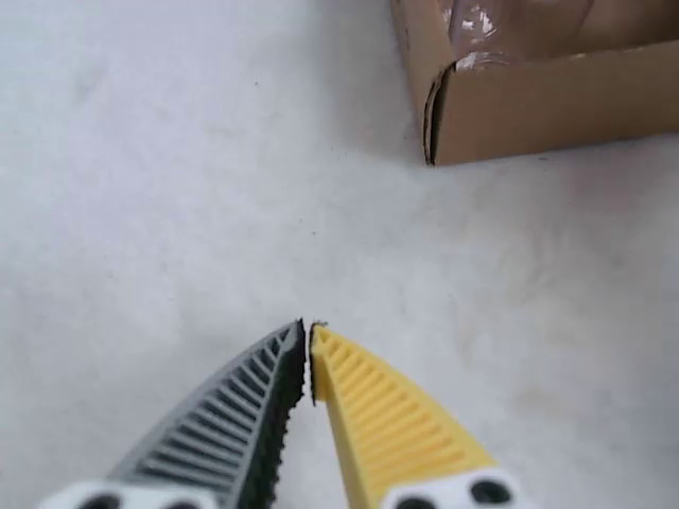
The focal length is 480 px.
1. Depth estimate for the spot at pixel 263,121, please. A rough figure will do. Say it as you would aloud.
Two hundred two millimetres
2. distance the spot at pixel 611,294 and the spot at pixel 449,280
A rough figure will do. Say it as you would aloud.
Fifty-three millimetres
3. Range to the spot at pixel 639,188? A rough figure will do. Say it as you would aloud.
One hundred seventy-five millimetres
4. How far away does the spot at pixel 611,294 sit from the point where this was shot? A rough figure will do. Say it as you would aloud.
One hundred sixty-one millimetres
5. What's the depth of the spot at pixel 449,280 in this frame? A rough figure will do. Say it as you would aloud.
One hundred sixty-eight millimetres
